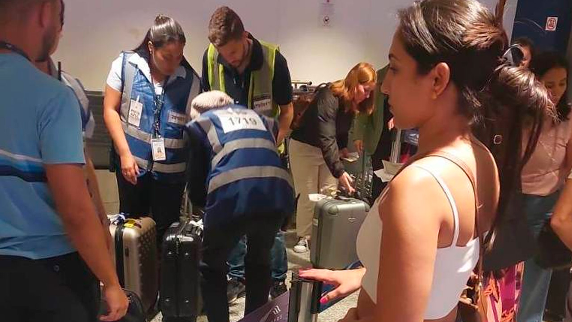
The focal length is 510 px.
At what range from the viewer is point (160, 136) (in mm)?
2359

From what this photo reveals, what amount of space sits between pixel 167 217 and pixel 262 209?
0.72 meters

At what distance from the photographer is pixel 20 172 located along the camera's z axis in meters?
1.01

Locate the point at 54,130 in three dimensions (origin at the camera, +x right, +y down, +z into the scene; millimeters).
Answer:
(-448, -58, 984)

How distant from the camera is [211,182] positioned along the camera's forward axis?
1920mm

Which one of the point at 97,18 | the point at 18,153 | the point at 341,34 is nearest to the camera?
the point at 18,153

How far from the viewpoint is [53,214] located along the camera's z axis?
1.06 meters

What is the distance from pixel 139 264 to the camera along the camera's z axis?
87.3 inches

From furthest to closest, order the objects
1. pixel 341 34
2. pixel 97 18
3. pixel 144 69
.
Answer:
pixel 341 34 → pixel 97 18 → pixel 144 69

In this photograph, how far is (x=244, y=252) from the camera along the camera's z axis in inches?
107

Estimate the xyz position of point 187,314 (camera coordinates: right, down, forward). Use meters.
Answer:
(-0.43, 0.67, 2.22)

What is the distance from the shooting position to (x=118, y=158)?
7.93 feet

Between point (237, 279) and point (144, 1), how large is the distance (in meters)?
2.40

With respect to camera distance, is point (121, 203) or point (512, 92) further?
point (121, 203)

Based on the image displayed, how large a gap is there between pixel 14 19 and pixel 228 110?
3.37ft

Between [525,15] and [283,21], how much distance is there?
6.64ft

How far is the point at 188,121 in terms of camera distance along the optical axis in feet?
7.75

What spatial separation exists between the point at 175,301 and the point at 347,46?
3.16m

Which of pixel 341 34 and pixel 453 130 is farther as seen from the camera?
pixel 341 34

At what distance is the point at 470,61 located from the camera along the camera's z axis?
777 millimetres

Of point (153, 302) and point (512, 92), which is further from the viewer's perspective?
point (153, 302)

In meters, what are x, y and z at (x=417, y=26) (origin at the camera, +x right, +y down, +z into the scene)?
(0.20, -0.20, 0.77)

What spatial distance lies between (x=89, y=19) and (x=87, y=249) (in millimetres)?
3195
